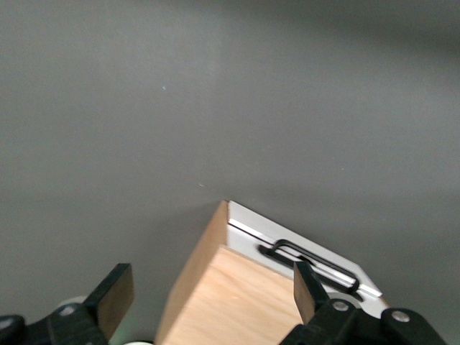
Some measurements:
How far away along the pointing direction is the shut drawer located at (302,249) from the gripper fingertips? Use a full sentence.
=> Along the tool axis, the shut drawer located at (302,249) sits beyond the tool tip by 27.6cm.
Is the shut drawer located at (302,249) on the gripper's right or left side? Use a full sentence.
=> The lateral correction needed for the shut drawer located at (302,249) is to the right.
